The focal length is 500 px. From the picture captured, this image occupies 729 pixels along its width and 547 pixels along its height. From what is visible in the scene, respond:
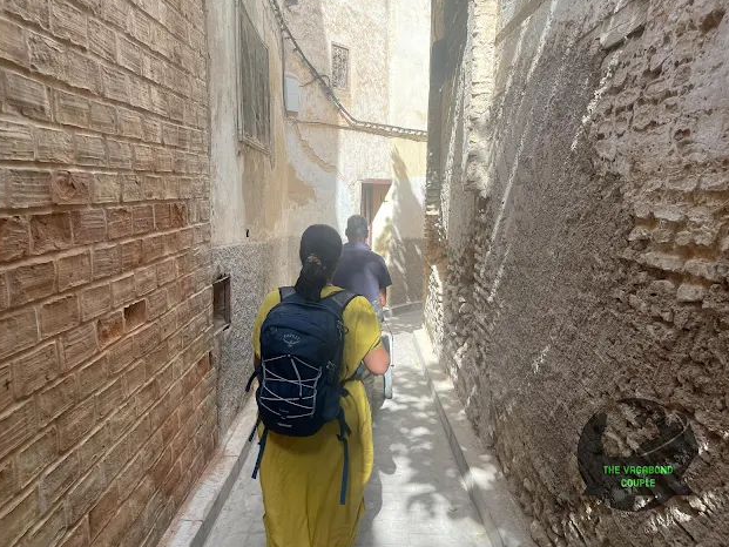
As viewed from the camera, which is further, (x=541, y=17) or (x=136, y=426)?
(x=541, y=17)

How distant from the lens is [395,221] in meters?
11.2

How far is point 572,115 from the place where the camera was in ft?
7.69

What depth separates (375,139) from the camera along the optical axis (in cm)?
1108

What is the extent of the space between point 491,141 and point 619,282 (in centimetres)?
231

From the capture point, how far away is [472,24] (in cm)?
421

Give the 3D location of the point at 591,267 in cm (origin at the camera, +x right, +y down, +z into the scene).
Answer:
(95, -3, 211)

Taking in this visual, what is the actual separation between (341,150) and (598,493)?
925cm

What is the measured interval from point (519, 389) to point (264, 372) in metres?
1.65

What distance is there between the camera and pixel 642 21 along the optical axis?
1.80 m

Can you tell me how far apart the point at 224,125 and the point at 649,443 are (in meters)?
3.25

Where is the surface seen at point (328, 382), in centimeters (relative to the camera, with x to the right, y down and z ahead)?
(-15, 44, 203)

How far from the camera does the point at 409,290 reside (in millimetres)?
11415

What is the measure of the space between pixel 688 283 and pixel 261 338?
58.5 inches

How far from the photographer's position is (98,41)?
183cm

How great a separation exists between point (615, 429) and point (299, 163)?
28.9 ft

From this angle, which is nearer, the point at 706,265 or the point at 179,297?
the point at 706,265

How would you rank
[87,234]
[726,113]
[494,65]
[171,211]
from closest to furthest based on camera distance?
[726,113] → [87,234] → [171,211] → [494,65]

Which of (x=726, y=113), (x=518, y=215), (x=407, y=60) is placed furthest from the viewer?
(x=407, y=60)

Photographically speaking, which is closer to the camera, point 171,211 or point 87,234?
point 87,234

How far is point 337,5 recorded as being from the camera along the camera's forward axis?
10528mm

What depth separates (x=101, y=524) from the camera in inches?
74.2

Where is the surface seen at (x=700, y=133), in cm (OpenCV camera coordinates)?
(99, -42, 149)
